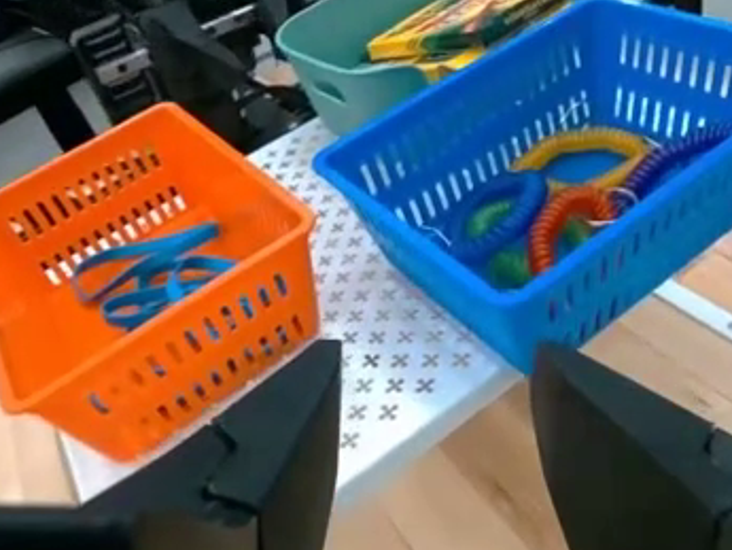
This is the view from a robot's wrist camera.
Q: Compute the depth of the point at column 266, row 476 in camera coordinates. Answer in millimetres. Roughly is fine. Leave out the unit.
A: 65
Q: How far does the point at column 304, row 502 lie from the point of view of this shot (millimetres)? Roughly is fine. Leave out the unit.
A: 79
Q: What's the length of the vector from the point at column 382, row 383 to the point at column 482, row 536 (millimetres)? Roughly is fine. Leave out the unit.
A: 137
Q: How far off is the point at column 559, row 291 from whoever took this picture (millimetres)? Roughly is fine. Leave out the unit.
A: 206
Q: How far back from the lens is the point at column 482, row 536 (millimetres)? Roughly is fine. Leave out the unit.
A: 340
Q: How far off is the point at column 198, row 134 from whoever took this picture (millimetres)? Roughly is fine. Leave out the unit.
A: 304
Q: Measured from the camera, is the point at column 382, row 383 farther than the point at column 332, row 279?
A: no
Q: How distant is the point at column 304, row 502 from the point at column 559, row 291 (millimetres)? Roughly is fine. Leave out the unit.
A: 145
